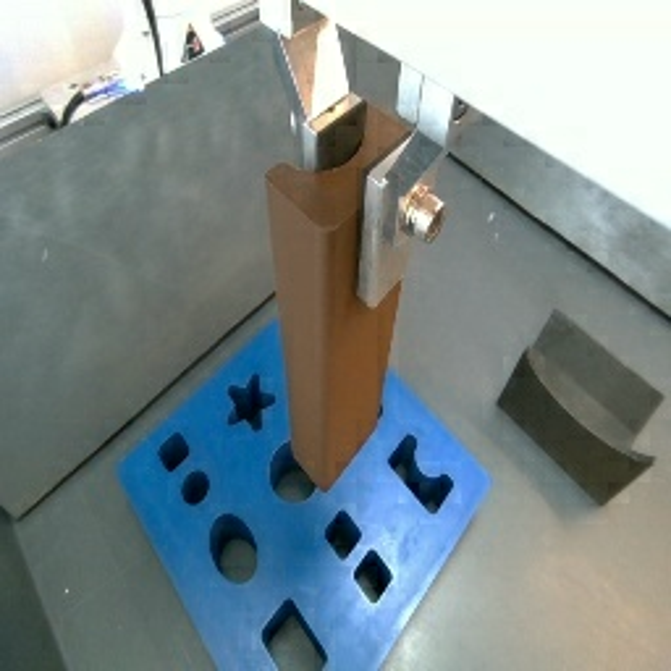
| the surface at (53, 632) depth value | 33.5cm. |
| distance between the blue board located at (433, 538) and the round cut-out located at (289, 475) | 14.0cm. |
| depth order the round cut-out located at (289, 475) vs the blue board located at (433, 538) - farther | The round cut-out. |
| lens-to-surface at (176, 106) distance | 36.4cm. |
